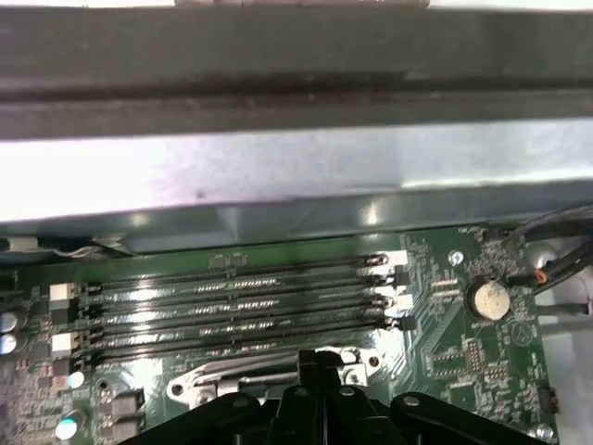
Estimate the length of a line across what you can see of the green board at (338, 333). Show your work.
Physical size ≈ 25.3 cm
Edge pixels: (28, 345), (537, 326)
Apparent size = √((537 - 28)² + (345 - 326)²) = 509 px
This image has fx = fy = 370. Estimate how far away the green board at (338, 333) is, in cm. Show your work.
Distance from the camera = focal length × physical size / apparent size = 370 × 25.3 / 509 = 18.4 cm
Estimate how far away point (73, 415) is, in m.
0.16
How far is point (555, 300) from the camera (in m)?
0.22
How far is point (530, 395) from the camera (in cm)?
19.2
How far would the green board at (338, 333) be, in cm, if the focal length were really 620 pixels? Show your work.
Distance from the camera = focal length × physical size / apparent size = 620 × 25.3 / 509 = 30.8 cm
